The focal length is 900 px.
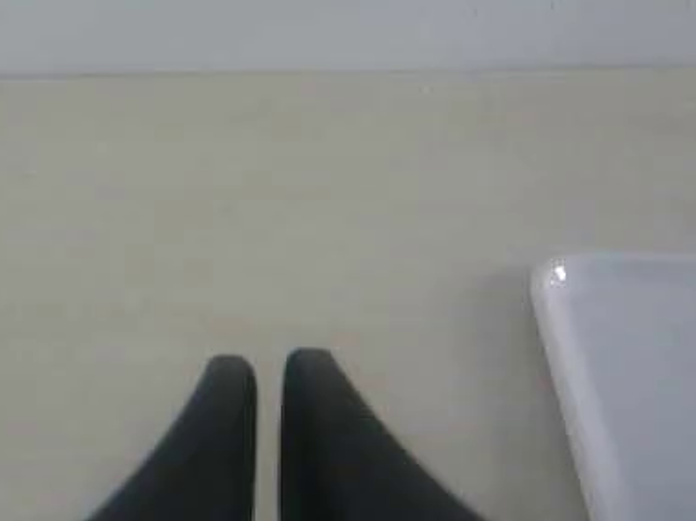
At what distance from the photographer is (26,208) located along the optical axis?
1.737ft

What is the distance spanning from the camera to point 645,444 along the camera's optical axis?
382 mm

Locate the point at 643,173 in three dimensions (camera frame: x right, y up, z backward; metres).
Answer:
(0.178, 0.053, -0.567)

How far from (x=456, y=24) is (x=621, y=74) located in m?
0.128

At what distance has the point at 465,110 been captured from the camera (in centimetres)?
63.7

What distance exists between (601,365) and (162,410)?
196 millimetres

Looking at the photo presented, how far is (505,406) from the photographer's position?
0.403m

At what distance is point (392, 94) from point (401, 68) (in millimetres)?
40

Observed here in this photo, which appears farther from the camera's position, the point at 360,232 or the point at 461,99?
the point at 461,99

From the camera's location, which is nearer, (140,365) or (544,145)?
(140,365)

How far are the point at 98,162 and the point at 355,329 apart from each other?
23.4 cm

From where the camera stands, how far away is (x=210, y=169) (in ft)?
1.861

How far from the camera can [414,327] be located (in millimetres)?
444

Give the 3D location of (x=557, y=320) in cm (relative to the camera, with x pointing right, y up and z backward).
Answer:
(9.8, -2.8, -44.0)

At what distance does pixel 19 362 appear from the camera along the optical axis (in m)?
0.419

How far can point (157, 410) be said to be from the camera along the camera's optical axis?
0.395m

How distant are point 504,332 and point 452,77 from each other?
0.299 m

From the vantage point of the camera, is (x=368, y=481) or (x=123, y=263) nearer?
(x=368, y=481)

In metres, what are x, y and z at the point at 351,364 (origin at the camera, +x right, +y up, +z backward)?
(0.001, -0.048, -0.424)

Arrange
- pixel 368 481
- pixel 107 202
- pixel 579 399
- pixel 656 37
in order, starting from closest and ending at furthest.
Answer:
1. pixel 368 481
2. pixel 579 399
3. pixel 107 202
4. pixel 656 37

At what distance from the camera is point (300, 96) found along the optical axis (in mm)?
657

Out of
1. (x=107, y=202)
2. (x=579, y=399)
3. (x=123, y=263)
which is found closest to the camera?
(x=579, y=399)

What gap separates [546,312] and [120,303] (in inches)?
8.27
